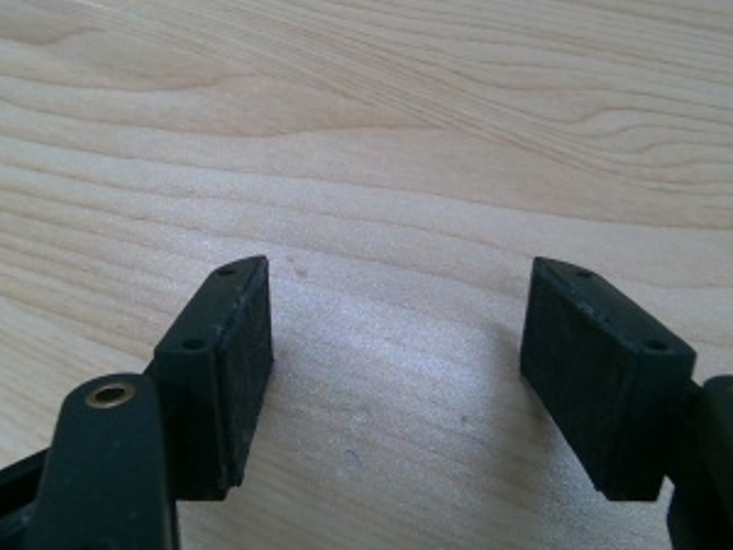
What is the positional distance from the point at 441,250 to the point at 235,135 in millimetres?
63

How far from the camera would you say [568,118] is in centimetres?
14.6

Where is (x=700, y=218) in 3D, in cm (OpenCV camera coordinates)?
(8.1, -1.4, 13.0)

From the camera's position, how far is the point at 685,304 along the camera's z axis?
0.12m

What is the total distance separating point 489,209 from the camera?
0.426 ft

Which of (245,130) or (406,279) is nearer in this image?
(406,279)

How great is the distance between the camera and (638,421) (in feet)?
0.23

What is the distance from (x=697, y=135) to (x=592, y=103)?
0.093 feet

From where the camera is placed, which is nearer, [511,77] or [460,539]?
[460,539]

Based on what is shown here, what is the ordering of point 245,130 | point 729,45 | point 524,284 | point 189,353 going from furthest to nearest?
point 729,45
point 245,130
point 524,284
point 189,353

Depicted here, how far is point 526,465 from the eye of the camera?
0.10m

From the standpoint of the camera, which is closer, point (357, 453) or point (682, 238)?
point (357, 453)

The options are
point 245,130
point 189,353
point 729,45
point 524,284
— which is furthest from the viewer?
point 729,45

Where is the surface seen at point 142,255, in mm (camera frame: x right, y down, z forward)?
(-52, -5, 121)

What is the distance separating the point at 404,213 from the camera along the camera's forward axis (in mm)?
128

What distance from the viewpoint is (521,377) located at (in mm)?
109

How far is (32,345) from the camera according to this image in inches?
4.32

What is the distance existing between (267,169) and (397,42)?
6.1 cm

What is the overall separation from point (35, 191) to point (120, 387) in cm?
9.0

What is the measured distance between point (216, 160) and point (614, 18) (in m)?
0.13

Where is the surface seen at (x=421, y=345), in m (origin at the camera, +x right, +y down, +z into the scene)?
(0.011, 0.015, 0.111)

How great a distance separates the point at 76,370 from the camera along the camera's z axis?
107mm
